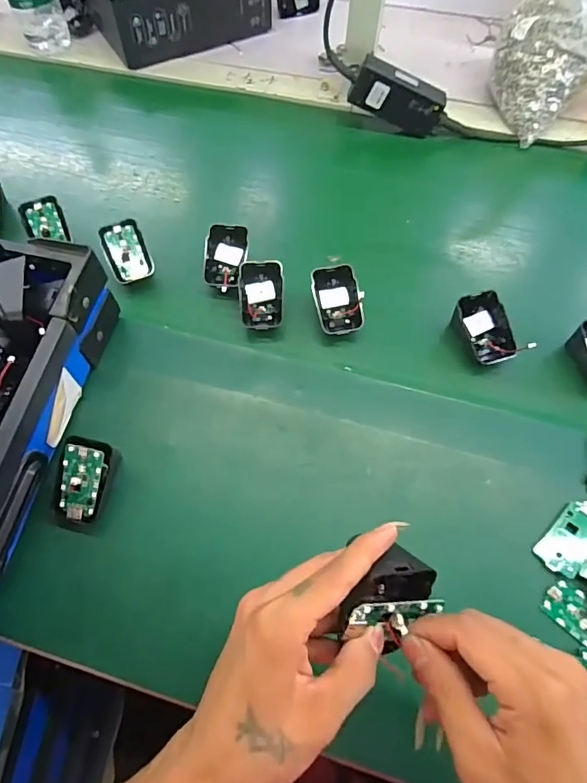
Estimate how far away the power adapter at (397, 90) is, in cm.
60.2
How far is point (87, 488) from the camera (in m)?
0.381
